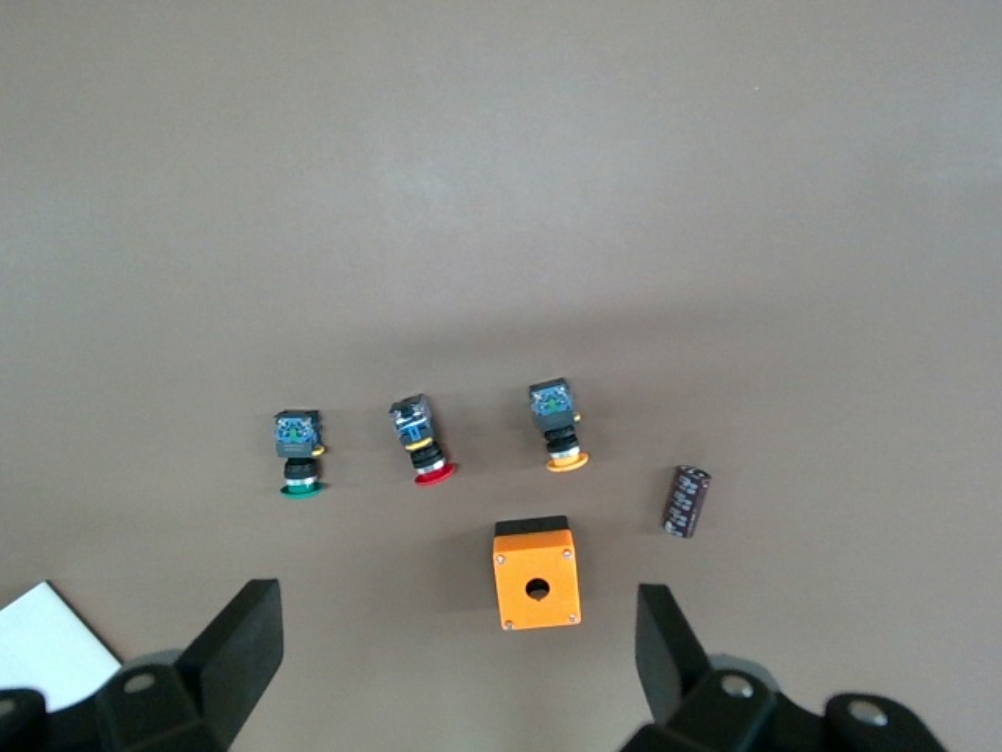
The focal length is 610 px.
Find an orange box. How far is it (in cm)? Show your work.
Position in the image: (534, 549)
Edges: (530, 518), (541, 628)
Size in the image = sqrt((541 - 530)**2 + (628 - 518)**2) = 111 px
True size ~ 9.8 cm
Depth = focal length * true size / size in the image = 610 * 9.8 / 111 = 53.9 cm
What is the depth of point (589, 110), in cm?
50.5
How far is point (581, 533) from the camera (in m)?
0.59
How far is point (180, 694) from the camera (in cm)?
10.7
